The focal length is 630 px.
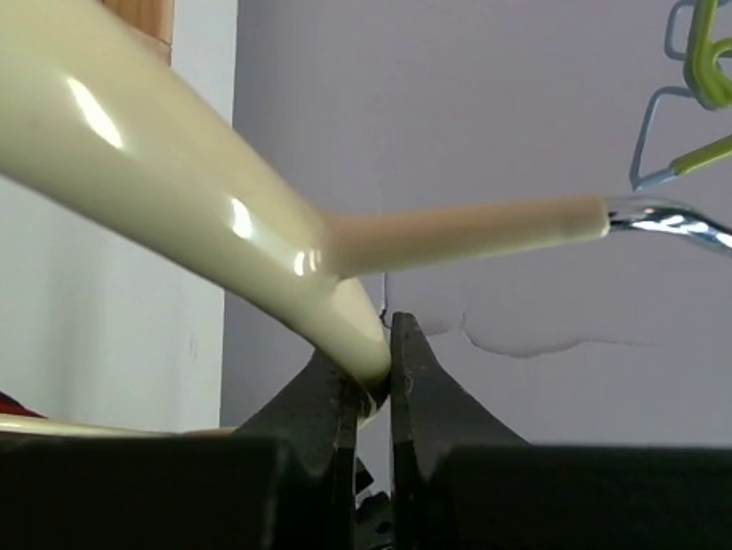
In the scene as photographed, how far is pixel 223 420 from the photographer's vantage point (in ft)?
2.462

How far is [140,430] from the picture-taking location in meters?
0.530

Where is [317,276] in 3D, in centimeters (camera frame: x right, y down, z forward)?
(-0.7, 0.0, 8.7)

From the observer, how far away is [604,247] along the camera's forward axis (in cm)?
65.9

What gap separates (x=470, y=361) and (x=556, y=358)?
9.3 centimetres

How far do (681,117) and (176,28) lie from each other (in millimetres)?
502

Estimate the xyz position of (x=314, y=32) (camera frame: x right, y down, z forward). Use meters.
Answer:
(-0.058, -0.277, 0.706)

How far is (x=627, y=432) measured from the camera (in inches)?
26.07

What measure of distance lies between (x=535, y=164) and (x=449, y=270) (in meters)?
0.148

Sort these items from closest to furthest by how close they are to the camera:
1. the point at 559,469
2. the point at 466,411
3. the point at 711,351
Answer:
the point at 559,469
the point at 466,411
the point at 711,351

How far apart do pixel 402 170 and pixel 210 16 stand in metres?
0.252

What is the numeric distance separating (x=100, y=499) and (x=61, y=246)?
17.12 inches

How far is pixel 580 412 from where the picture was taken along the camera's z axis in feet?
2.204

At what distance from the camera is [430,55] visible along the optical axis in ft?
2.230

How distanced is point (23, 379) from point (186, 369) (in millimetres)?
214

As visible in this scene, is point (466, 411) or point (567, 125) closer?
point (466, 411)

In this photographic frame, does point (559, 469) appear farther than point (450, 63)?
No

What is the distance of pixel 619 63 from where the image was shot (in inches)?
25.16

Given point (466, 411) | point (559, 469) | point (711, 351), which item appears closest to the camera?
point (559, 469)

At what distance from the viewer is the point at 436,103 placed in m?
0.681

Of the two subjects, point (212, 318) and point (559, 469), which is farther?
point (212, 318)

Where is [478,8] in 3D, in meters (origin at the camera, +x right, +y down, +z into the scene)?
(0.123, -0.290, 0.667)

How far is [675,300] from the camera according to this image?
64.6cm
